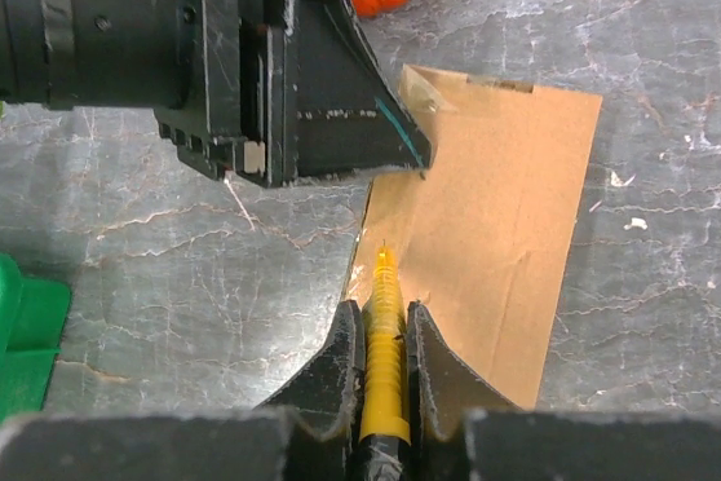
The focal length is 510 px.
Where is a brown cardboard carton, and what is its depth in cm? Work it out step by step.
Pixel: (480, 229)
Edge pixels: (367, 209), (566, 252)
Apparent size = √((566 − 367)² + (252 − 209)²) = 204 px
True size ≈ 9.1 cm
Distance = focal length × true size / apparent size = 510 × 9.1 / 204 = 22.8 cm
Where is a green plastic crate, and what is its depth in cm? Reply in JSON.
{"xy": [26, 308], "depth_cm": 27.0}
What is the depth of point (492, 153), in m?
0.221
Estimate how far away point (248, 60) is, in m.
0.161
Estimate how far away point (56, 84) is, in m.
0.140
